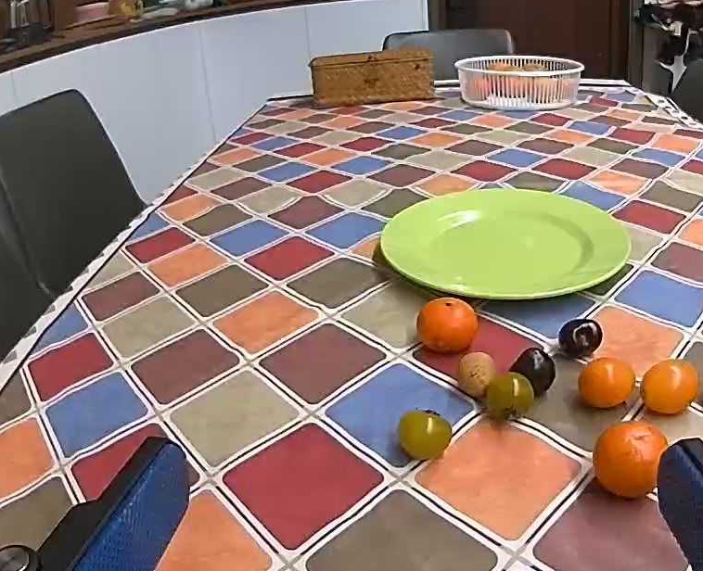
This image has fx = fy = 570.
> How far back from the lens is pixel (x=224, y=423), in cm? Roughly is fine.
34
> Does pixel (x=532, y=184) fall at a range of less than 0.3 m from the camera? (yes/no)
no
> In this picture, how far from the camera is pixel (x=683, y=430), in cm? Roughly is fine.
28
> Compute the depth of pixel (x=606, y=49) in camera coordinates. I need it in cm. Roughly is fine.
234
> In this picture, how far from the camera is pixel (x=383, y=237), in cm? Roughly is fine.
50
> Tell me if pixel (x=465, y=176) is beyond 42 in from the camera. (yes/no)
no
